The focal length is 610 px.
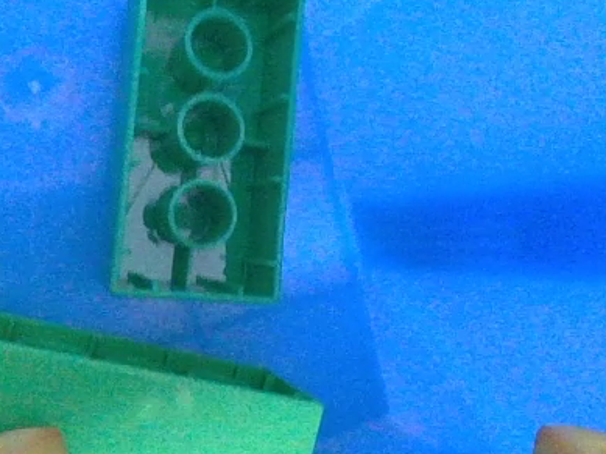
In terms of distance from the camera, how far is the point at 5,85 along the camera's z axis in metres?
0.146

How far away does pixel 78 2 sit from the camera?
15.4 cm

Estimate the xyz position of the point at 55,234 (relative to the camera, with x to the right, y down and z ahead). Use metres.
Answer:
(-0.062, 0.002, 0.151)

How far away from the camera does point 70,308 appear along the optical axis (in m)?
0.152

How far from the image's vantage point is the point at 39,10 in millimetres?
150

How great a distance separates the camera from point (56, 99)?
0.496ft

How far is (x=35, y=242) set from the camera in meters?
0.149

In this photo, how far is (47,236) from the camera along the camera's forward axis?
15.0cm

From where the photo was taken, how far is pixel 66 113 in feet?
0.499

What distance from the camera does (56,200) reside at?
151mm
